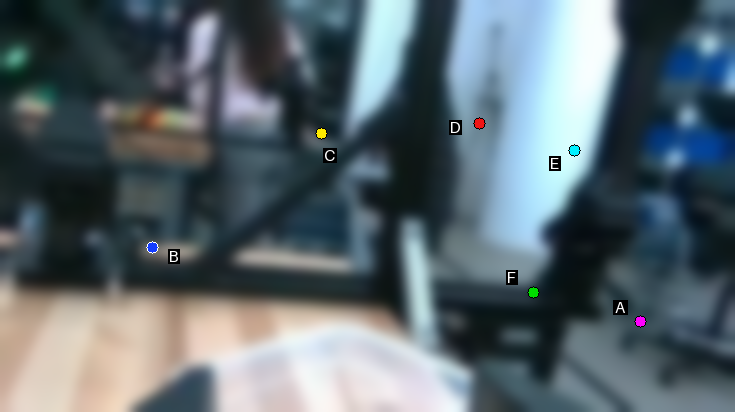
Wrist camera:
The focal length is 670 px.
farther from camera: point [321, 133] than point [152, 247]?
yes

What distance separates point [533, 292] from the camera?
0.89 metres

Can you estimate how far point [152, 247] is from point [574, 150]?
4.26 metres

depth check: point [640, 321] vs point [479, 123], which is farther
point [479, 123]

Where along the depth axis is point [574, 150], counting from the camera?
4.75 metres

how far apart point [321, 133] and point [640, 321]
2.40 metres

